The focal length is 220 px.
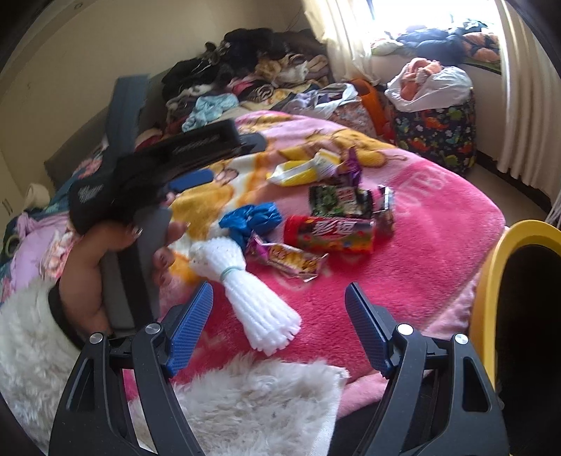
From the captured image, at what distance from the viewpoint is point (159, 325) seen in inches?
2.87

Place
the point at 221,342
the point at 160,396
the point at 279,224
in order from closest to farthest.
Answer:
the point at 160,396 < the point at 221,342 < the point at 279,224

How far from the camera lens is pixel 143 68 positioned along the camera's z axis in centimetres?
141.5

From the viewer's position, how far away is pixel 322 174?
29.5 cm

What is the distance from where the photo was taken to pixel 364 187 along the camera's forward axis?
27.5 centimetres

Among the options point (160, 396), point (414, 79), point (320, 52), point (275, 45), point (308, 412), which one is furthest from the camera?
point (320, 52)

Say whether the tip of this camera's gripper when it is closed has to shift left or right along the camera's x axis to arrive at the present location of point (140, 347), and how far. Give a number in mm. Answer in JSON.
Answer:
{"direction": "left", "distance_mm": 52}

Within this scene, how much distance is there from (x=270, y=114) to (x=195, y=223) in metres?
0.578

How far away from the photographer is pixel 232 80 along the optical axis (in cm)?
132.8

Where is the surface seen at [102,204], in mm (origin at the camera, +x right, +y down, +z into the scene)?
(-103, -15, 93)

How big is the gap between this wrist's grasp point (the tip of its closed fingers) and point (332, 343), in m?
0.066

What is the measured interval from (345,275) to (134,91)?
0.235 meters

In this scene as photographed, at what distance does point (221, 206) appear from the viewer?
306mm

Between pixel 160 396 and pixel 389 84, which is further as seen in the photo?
pixel 389 84

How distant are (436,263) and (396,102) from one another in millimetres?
1018

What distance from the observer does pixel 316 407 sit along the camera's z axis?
11.0 cm

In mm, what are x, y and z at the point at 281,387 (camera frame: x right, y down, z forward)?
(1, 112, 123)

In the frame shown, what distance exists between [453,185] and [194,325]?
0.330 m

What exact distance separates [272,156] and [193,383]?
14.29 inches

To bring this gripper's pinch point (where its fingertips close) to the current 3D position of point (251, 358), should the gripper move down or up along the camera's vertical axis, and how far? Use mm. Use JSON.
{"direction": "down", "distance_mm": 63}

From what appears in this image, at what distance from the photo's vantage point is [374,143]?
13.20 inches

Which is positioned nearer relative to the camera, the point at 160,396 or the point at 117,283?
the point at 160,396

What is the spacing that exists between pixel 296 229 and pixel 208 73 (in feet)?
5.681

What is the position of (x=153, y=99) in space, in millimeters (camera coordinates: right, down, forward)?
(-1199, -1245, 1515)

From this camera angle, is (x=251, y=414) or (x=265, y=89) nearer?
(x=251, y=414)

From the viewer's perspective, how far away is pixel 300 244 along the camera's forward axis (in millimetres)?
215

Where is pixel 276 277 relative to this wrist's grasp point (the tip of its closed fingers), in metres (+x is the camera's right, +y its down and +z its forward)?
(-0.004, 0.008, 0.071)
